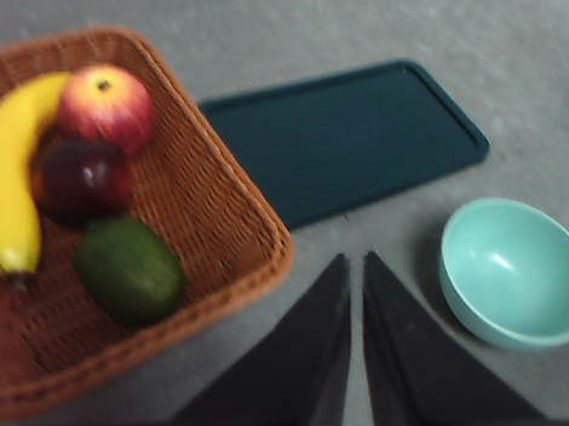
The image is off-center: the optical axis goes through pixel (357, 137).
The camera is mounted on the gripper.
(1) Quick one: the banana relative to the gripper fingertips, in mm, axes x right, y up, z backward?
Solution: (-235, -22, -243)
